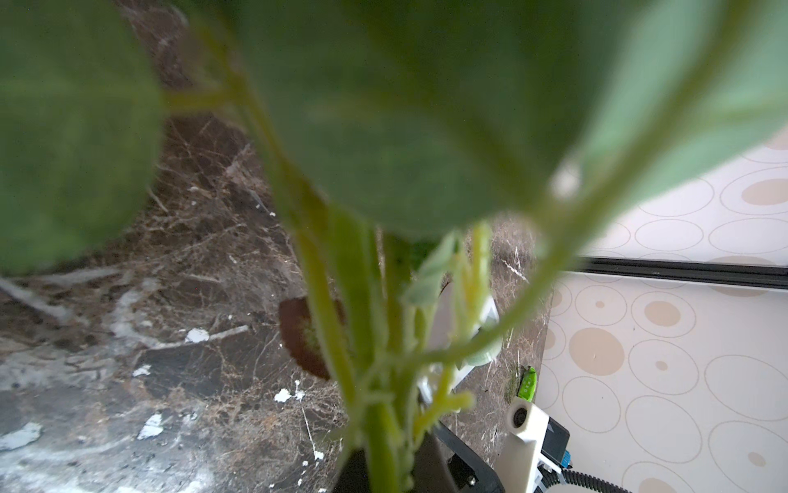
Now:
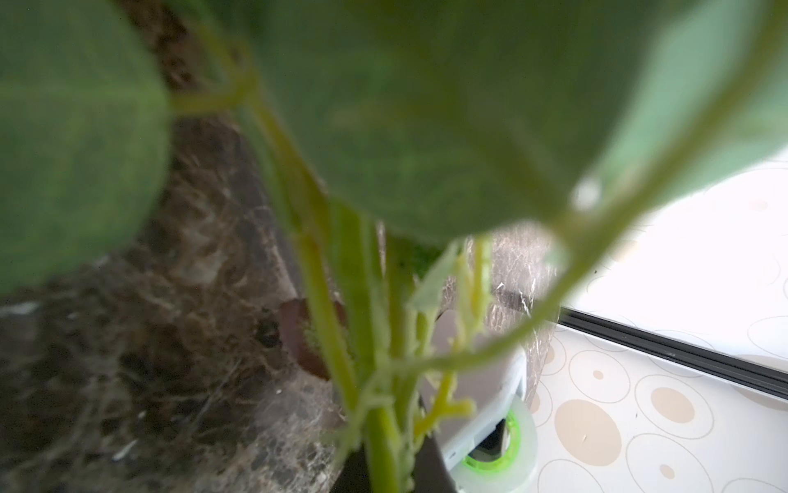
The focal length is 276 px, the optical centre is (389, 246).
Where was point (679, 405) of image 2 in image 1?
[667, 312]
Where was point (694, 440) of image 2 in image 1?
[681, 337]
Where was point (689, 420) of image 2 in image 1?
[676, 322]
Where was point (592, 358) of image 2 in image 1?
[593, 292]
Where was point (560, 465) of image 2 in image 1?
[578, 381]
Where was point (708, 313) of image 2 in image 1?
[675, 233]
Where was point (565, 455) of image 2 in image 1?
[581, 373]
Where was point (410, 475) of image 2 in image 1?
on the gripper
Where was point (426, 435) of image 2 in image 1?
on the gripper
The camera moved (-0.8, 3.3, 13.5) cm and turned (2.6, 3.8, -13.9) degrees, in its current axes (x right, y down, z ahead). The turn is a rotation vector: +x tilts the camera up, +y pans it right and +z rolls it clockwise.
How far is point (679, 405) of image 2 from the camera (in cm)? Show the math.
In image 1: (667, 312)
Lens distortion: small, but non-square pixels can throw off triangulation
Depth by eye ~ 50.3 cm
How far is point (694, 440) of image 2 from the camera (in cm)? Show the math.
In image 1: (681, 337)
Lens distortion: small, but non-square pixels can throw off triangulation
Depth by eye ~ 46.8 cm
